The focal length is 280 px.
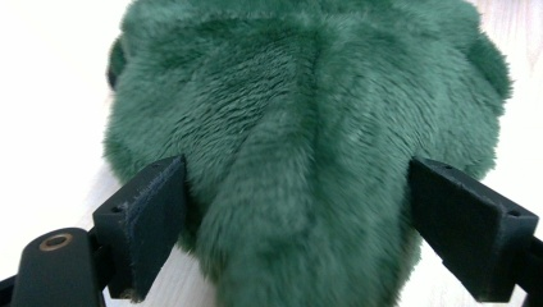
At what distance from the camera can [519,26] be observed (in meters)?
0.177

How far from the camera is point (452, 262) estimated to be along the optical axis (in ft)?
0.251

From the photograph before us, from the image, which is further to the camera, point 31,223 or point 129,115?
point 31,223

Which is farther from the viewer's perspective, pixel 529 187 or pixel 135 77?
pixel 529 187

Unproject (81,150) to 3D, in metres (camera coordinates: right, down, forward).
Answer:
(-0.096, -0.002, 0.139)

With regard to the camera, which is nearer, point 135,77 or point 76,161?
point 135,77

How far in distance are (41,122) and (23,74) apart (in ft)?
0.107

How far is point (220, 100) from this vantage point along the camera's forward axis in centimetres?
9.4

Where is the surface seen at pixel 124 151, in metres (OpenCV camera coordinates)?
(-0.052, -0.001, 0.099)

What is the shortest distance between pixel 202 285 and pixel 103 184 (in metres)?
0.068

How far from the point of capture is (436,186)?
3.21 inches

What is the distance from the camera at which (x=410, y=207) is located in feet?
0.299

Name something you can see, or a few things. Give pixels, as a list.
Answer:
- green fur (307, 101)

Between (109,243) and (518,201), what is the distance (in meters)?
0.181

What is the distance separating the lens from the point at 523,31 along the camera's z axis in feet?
0.579

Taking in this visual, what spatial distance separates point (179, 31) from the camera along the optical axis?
100 mm

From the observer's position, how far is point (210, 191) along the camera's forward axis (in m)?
0.091

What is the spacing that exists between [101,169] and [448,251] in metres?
0.147
